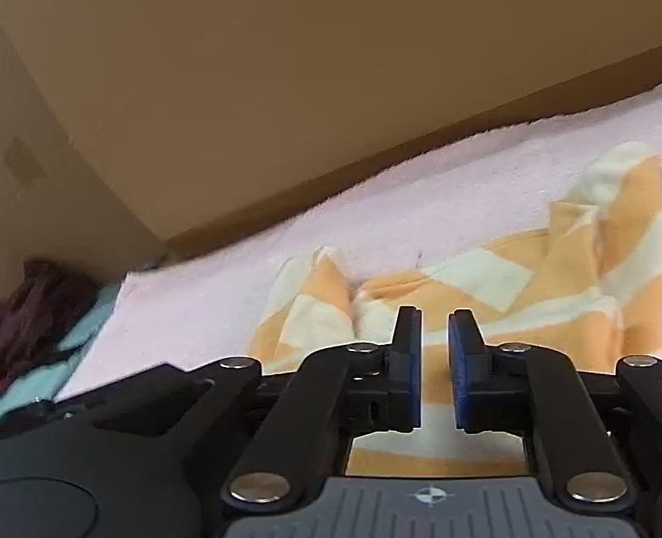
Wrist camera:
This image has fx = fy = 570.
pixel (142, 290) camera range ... 0.549 meters
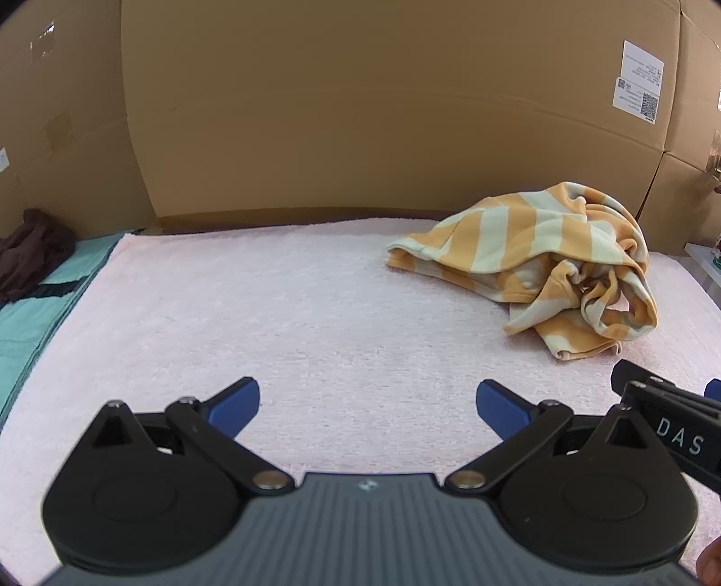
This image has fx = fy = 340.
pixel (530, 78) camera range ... 0.257 meters
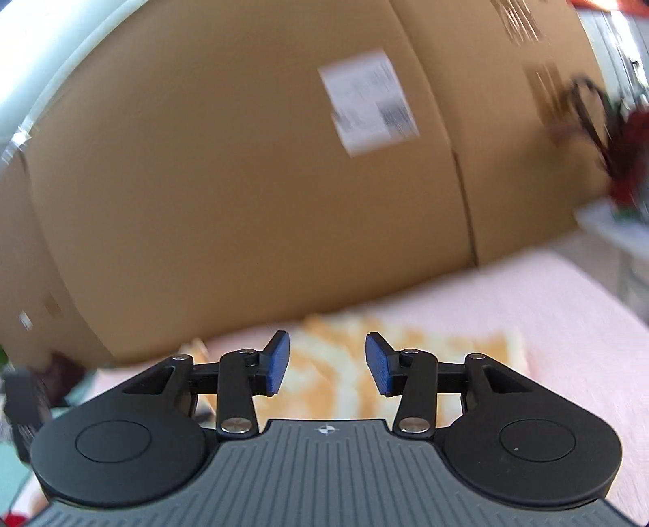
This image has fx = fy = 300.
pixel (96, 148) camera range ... 0.309 meters
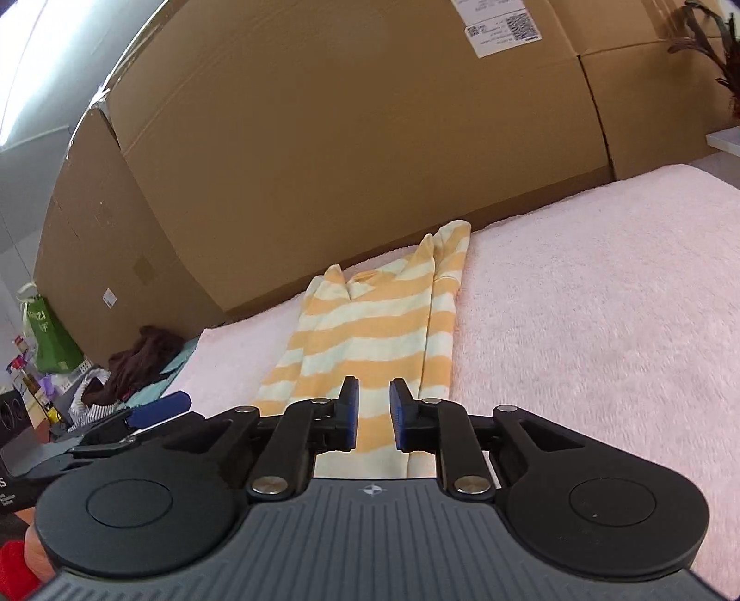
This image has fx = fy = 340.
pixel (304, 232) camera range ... 0.466 meters
